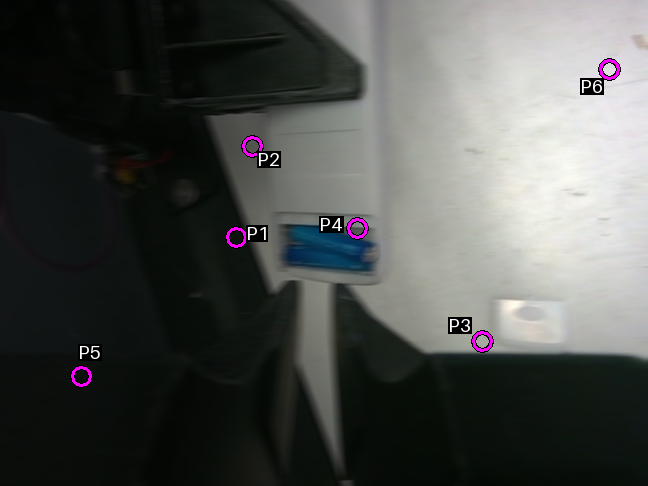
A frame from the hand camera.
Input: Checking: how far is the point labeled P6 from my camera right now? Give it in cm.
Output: 28.4 cm
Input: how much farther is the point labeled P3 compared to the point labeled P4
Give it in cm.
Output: 14.1 cm
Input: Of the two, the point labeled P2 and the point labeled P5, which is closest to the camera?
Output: The point labeled P5
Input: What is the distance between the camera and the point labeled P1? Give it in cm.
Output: 39.6 cm
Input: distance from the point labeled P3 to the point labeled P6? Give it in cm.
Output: 22.0 cm
